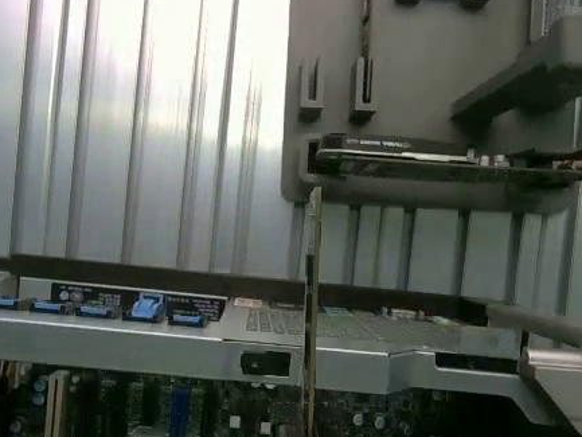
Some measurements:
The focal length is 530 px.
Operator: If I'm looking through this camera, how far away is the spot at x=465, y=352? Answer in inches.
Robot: 9.0 in
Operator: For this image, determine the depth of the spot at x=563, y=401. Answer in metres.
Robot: 0.218 m
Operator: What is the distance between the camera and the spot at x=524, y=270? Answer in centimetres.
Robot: 39.1 cm
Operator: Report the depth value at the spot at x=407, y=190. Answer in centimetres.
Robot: 38.0 cm
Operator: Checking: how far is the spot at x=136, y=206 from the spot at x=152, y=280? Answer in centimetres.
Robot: 5.5 cm
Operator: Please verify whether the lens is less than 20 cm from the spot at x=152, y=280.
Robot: no
